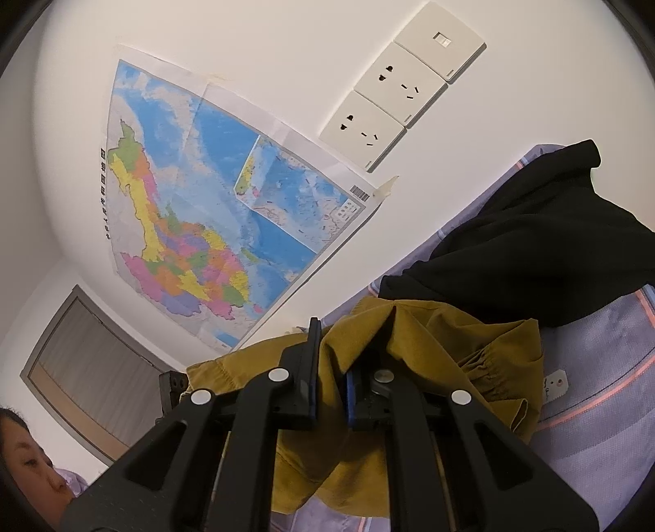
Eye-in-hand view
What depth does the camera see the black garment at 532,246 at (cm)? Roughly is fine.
About 16 cm.

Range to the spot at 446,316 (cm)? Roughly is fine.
About 22 cm.

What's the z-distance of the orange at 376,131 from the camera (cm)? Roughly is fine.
I can't tell, because I don't see any orange.

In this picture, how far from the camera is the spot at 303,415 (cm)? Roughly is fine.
About 6 cm.

